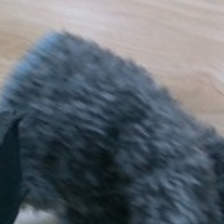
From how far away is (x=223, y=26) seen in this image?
0.225m

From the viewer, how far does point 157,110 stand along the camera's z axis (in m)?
0.110

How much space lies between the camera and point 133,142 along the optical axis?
110mm

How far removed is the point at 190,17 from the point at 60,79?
0.141 metres

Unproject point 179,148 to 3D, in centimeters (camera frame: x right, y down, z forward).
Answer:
(1.7, 0.9, 10.2)

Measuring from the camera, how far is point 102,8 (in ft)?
0.807

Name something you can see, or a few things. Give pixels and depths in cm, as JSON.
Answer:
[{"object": "grey fur toy", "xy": [141, 197], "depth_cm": 9.5}]

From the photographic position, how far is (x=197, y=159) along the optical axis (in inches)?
3.91

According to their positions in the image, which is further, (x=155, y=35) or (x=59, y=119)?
(x=155, y=35)

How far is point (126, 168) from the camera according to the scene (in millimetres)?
110

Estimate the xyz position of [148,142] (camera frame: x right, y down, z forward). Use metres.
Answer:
(0.010, 0.008, 0.108)

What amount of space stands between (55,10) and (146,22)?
0.060m

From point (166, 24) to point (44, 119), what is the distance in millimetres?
144

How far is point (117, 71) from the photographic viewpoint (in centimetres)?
11.9

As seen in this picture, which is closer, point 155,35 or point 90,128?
point 90,128

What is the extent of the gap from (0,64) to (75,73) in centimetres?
11.6

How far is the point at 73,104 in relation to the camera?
11.8 cm
